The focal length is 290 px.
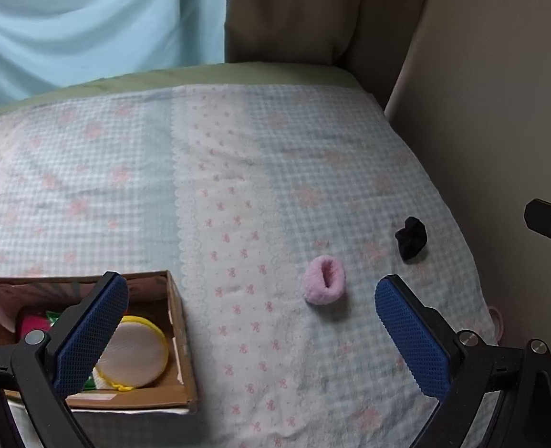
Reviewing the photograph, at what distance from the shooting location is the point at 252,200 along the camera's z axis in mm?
528

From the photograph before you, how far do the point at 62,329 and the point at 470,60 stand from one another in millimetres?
855

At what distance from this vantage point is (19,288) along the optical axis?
29.9 cm

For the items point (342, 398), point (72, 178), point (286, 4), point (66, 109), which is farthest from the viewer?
point (286, 4)

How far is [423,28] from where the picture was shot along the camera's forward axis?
64.7cm

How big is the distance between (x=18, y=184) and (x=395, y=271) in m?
0.793

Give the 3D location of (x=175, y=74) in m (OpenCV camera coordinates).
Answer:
(-0.272, -0.406, 0.696)

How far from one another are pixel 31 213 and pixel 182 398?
46.5 cm

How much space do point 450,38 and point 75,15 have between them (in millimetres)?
1149

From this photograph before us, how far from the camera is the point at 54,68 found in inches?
28.76

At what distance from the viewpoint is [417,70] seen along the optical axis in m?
0.739

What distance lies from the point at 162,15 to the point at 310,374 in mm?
1052

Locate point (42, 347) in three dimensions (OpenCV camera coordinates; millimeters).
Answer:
(-68, 40, 62)

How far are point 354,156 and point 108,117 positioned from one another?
577 mm

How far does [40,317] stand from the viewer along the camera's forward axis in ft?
1.053

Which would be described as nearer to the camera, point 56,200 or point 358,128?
point 56,200

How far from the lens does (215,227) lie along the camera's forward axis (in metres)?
0.495

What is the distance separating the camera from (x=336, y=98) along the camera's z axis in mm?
710

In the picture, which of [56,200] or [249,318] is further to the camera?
[56,200]

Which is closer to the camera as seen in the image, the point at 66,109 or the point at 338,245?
the point at 338,245

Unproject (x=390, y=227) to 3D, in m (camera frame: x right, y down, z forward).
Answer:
(0.220, 0.011, 0.532)

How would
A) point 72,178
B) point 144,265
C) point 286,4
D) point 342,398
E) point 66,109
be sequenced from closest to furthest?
point 342,398 < point 144,265 < point 72,178 < point 66,109 < point 286,4

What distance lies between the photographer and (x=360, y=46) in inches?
29.86
